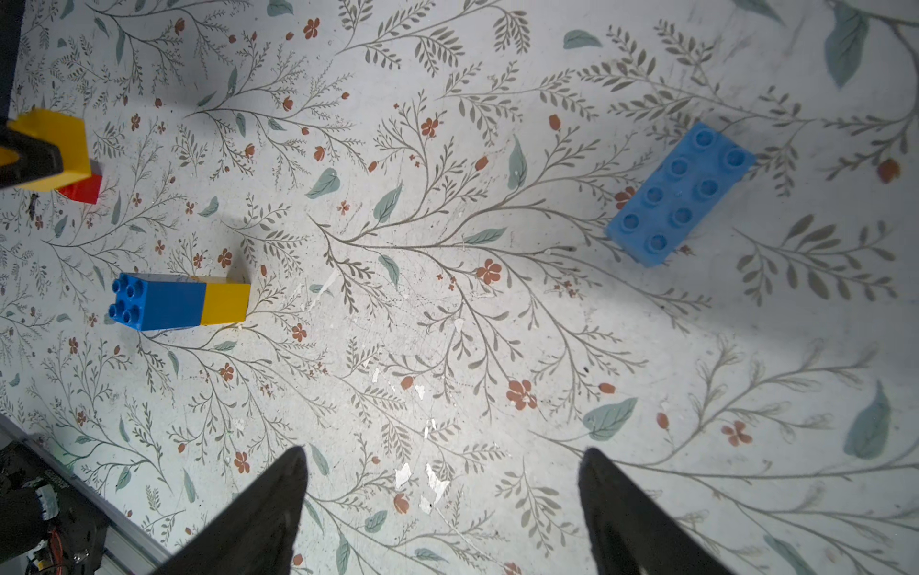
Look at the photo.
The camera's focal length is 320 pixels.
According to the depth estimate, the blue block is two hundred thirty millimetres from the camera.
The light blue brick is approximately thirty-two millimetres in width.
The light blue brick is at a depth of one hundred sixty-four millimetres.
